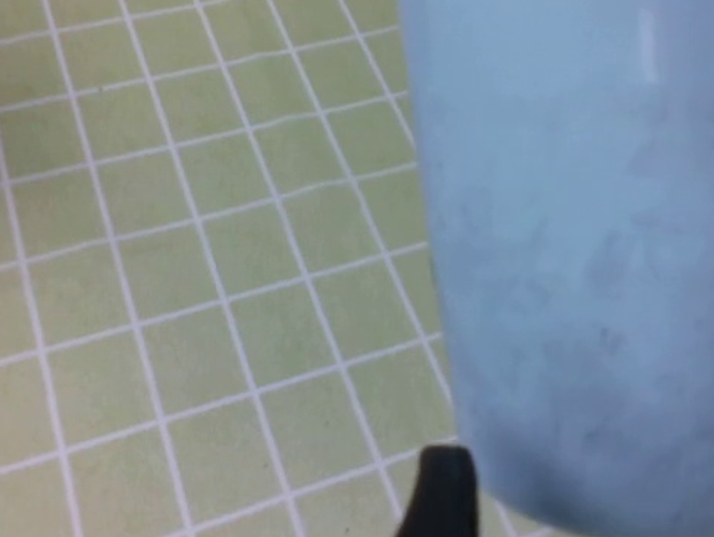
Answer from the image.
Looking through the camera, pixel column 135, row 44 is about 0.497 metres away.
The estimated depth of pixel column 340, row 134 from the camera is 0.473 metres.
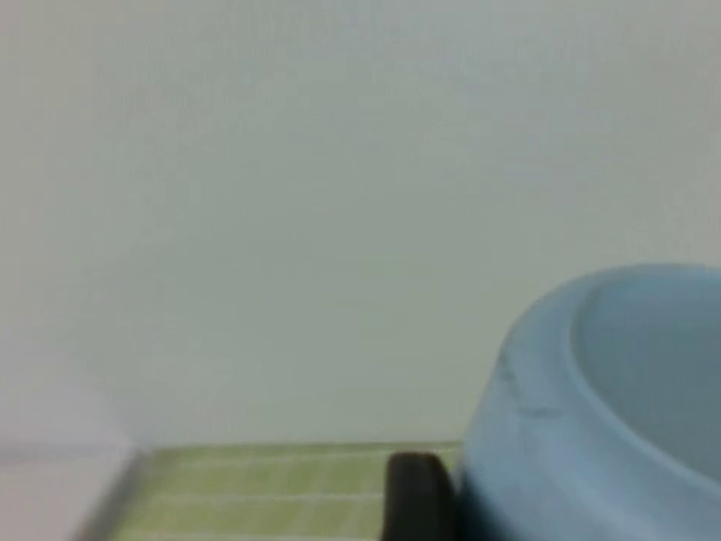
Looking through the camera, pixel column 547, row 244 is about 0.515 metres away.
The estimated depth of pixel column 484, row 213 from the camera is 0.509 metres.
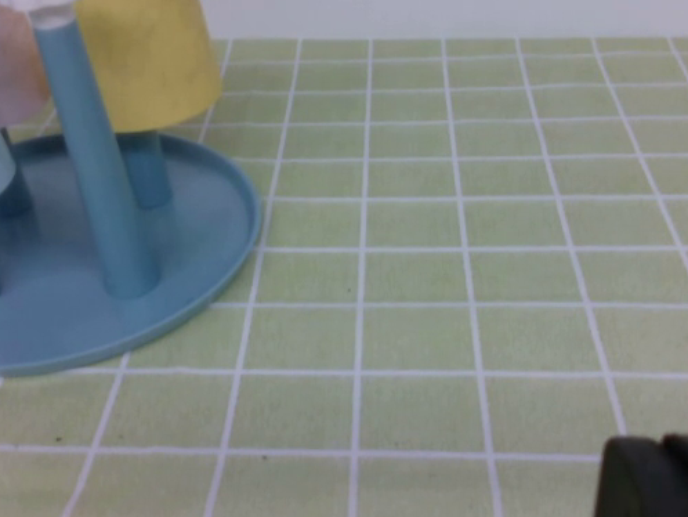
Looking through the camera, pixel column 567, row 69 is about 0.544 metres away.
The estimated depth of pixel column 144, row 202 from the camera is 0.427 metres.
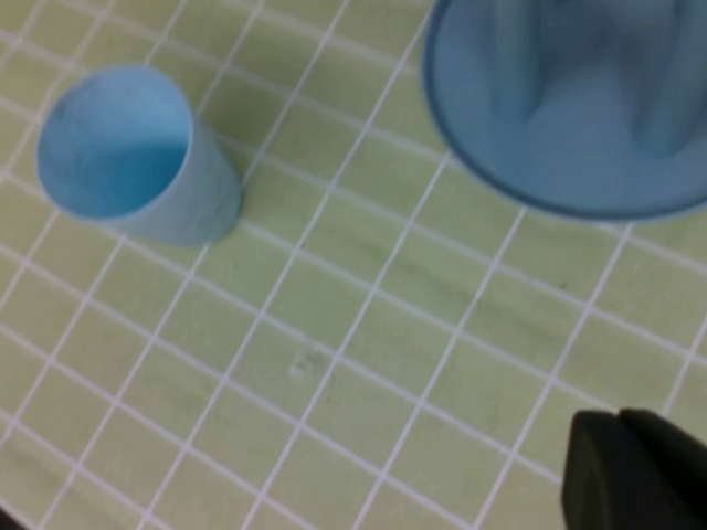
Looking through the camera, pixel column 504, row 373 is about 0.330 metres away.
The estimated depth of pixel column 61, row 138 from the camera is 0.314 metres.
